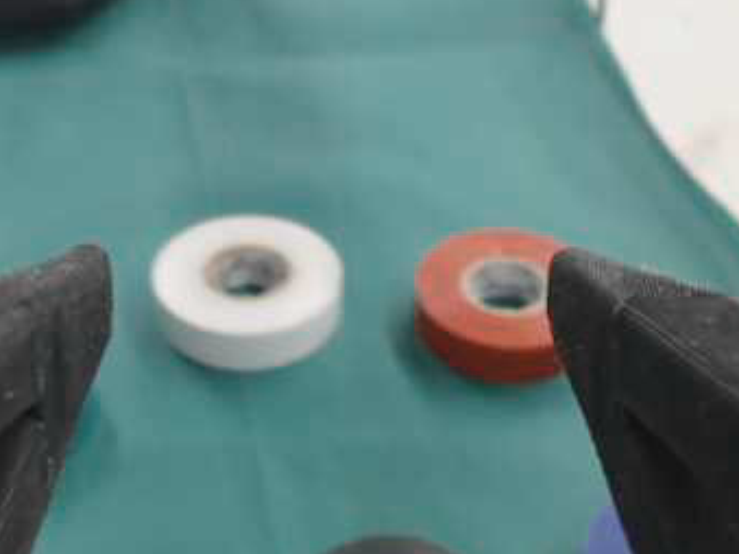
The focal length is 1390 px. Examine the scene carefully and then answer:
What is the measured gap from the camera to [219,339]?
0.54 metres

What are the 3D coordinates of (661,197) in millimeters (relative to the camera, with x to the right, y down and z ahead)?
(137, -37, 656)

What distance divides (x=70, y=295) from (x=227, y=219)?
1.472 ft

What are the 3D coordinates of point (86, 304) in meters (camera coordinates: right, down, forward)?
(-0.032, 0.003, 0.155)

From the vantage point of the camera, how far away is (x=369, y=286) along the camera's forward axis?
59.3cm

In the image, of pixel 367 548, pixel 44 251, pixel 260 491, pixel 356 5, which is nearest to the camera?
pixel 367 548

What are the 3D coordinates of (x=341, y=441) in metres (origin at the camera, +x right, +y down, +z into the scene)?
(-0.011, 0.062, 0.523)

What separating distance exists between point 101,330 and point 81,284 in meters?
0.01

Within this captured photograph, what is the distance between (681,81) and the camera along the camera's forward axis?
2296 millimetres

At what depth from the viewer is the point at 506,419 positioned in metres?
0.54

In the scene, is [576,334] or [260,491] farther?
[260,491]

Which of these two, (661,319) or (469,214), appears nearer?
(661,319)

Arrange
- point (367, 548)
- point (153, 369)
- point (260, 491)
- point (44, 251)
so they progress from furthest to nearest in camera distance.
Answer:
point (44, 251)
point (153, 369)
point (260, 491)
point (367, 548)

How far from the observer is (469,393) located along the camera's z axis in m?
0.55

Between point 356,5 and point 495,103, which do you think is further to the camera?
point 356,5

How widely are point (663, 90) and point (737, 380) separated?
2.23 metres

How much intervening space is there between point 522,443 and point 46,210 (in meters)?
0.24

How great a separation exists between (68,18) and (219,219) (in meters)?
0.19

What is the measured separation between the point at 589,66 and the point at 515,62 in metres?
0.04

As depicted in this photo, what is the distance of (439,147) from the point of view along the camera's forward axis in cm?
67.8

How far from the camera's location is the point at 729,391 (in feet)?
0.38

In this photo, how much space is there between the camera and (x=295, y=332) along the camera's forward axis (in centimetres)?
54.6

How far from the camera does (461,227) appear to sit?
629mm
